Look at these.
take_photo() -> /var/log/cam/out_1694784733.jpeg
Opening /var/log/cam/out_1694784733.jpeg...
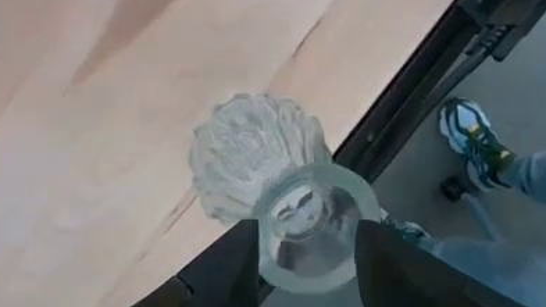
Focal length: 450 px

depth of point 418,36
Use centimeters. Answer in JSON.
{"result_cm": 23.8}
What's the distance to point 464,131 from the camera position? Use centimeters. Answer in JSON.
{"result_cm": 118.0}
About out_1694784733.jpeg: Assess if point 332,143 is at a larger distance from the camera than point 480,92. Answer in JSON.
{"result": false}
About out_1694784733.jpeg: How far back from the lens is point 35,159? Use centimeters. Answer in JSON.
{"result_cm": 20.9}
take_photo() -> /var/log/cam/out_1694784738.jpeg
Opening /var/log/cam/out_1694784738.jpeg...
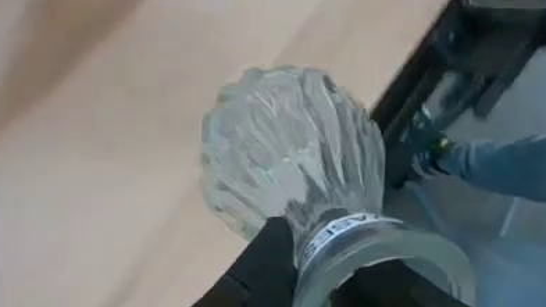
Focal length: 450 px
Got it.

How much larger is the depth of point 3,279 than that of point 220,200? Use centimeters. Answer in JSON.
{"result_cm": 3.4}
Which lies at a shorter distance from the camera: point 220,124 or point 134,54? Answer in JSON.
{"result": "point 220,124"}
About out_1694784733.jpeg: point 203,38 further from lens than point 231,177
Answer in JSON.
{"result": true}
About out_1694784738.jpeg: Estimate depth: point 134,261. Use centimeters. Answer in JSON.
{"result_cm": 18.3}
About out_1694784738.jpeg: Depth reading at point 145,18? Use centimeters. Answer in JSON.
{"result_cm": 16.1}
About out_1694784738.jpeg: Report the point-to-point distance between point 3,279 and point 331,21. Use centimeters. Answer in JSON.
{"result_cm": 16.2}
